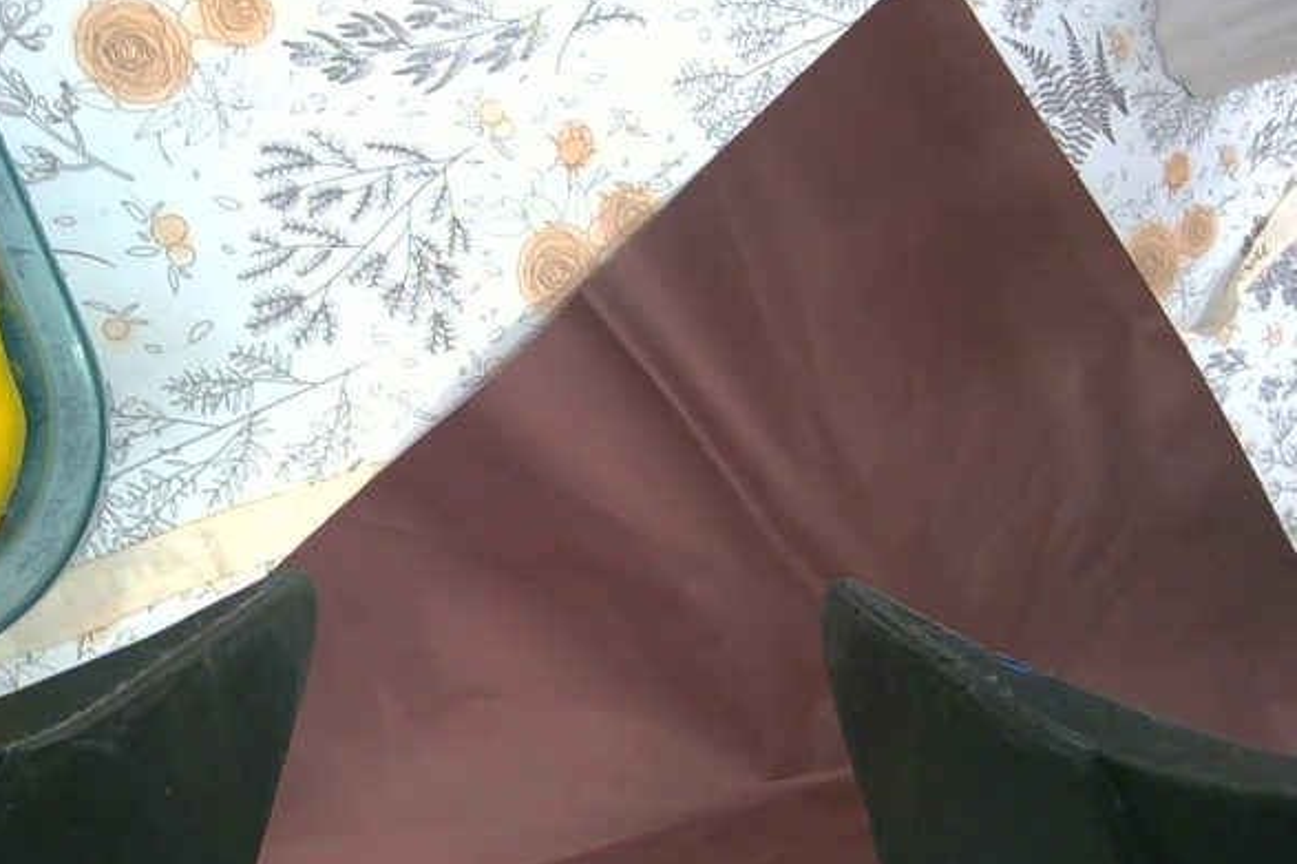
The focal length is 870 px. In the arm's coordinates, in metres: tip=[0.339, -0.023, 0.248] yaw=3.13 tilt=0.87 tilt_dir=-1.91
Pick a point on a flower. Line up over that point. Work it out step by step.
Flower: at (131, 40)
Going straight down, the gripper lands at: (377, 499)
Gap right in the image ~ -0.090 m
Gap up in the image ~ 0.172 m
Image right, in the arm's axes = (cos(yaw), sin(yaw)) = (cos(3.13), sin(3.13)) = (-1.000, 0.012)
Image up, in the arm's axes = (-sin(yaw), cos(yaw)) = (-0.012, -1.000)
Move = gap right * image right + gap up * image up = -0.090 * (-1.000, 0.012) + 0.172 * (-0.012, -1.000) = (0.088, -0.173) m
New position = tip + move = (0.339, -0.023) + (0.088, -0.173) = (0.427, -0.196) m
Length of the move = sqrt(0.088**2 + (-0.173)**2) = 0.194 m
Lined up before the move (within 0.02 m)? 0.194 >= 0.02, so no
